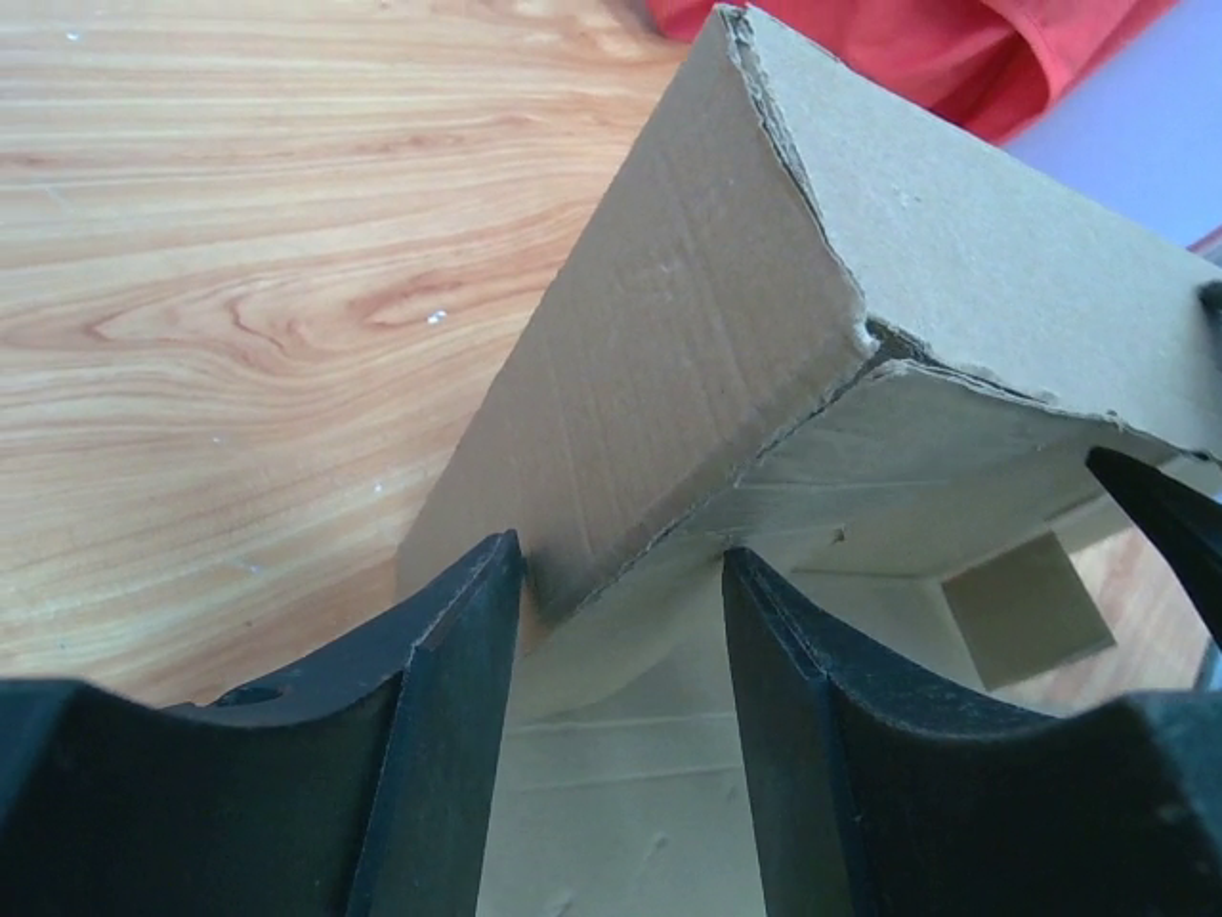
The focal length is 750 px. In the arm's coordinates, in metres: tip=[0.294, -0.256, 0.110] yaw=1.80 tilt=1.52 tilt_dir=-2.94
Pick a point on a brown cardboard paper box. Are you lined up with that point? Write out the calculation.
Brown cardboard paper box: at (833, 339)
Where the gripper would land if lowered vertically: (619, 558)
Offset right in the picture ≈ -0.008 m, after correcting for the viewing angle (in raw pixels, the point is right of the landing spot)
Offset up in the picture ≈ -0.007 m, after correcting for the viewing angle (in raw pixels, the point is above the landing spot)
Picture right, in the arm's axes = (cos(yaw), sin(yaw)) = (cos(1.80), sin(1.80)) = (-0.227, 0.974)
Picture up, in the arm's axes = (-sin(yaw), cos(yaw)) = (-0.974, -0.227)
Move = offset right × picture right + offset up × picture up = -0.008 × (-0.227, 0.974) + (-0.007) × (-0.974, -0.227) = (0.009, -0.006) m
Goal = tip + move = (0.294, -0.256) + (0.009, -0.006) = (0.303, -0.262) m
Distance to move = √(0.009² + (-0.006)²) = 0.011 m
Lined up (within 0.02 m)? 0.011 < 0.02, so yes
